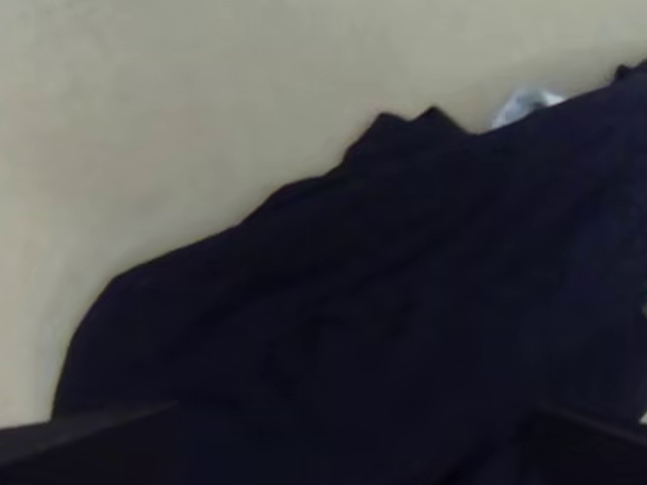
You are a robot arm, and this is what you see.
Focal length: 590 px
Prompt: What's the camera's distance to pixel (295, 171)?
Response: It's about 25.6 centimetres away.

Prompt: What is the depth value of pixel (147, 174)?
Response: The depth is 24.2 centimetres.

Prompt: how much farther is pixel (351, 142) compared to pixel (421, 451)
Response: About 4.1 centimetres further away.

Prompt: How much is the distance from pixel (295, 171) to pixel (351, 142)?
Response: Roughly 3.0 centimetres in a straight line.

